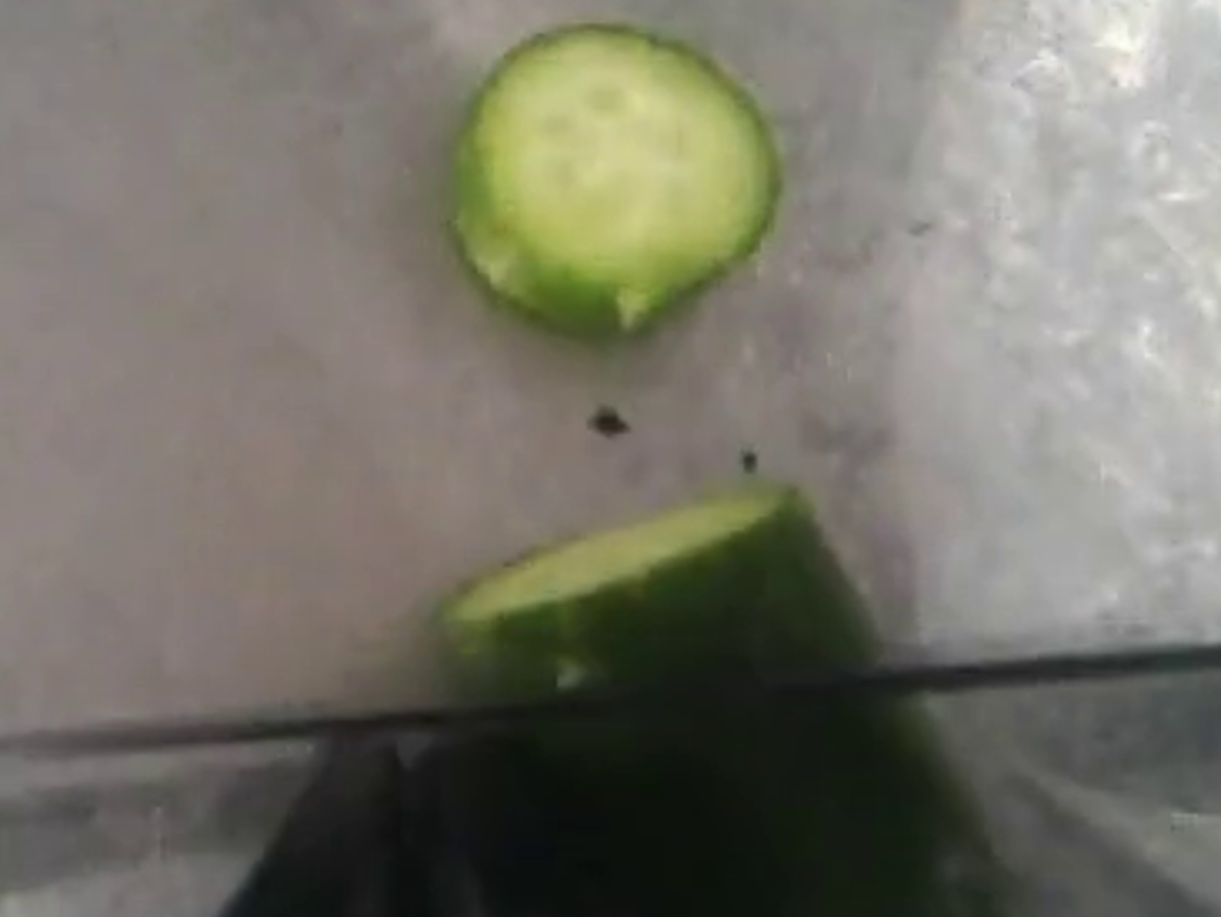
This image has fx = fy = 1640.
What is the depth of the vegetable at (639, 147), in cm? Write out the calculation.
Actual size ≈ 2.9 cm
Opposite edges: (470, 263), (732, 84)
Apparent size = √((732 − 470)² + (263 − 84)²) = 317 px
Distance from the camera = focal length × actual size ÷ apparent size = 1640 × 2.9 ÷ 317 = 15.0 cm
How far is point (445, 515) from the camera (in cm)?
13.7
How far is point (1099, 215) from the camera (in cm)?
16.2
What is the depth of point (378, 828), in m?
0.099
